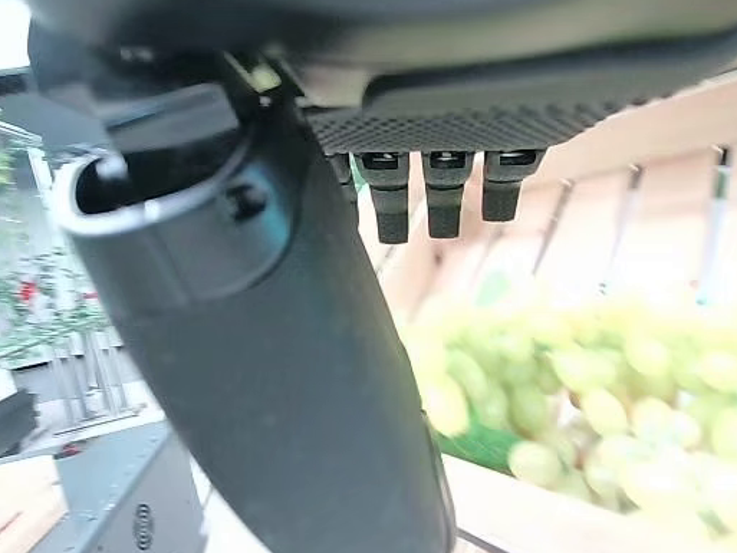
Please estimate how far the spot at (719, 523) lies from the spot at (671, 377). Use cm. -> I'd say 4.7 cm.
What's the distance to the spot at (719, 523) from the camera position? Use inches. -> The spot at (719, 523) sits about 3.7 in away.
